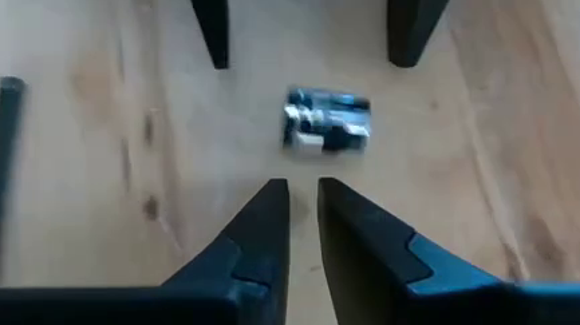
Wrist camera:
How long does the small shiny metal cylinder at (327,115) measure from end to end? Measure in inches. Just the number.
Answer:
0.9
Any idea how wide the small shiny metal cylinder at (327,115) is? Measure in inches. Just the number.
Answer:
0.6
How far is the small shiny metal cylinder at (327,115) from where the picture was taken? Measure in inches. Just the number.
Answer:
4.3
